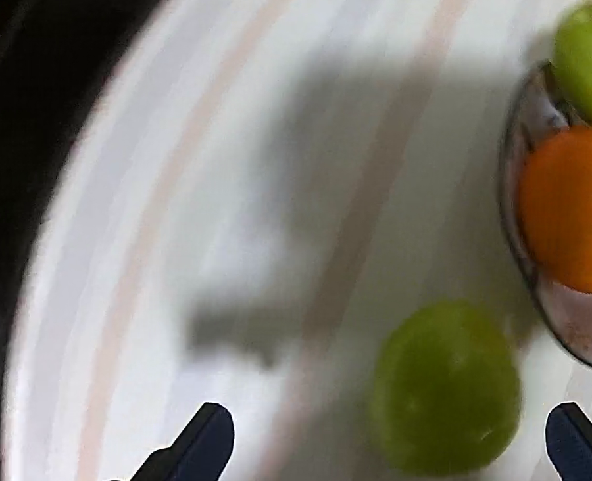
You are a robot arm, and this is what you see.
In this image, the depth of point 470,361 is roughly 0.107 meters.
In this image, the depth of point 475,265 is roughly 0.153 meters.
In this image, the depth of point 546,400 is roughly 0.139 meters.
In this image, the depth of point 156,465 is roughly 0.076 meters.
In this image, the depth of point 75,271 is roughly 0.169 meters.
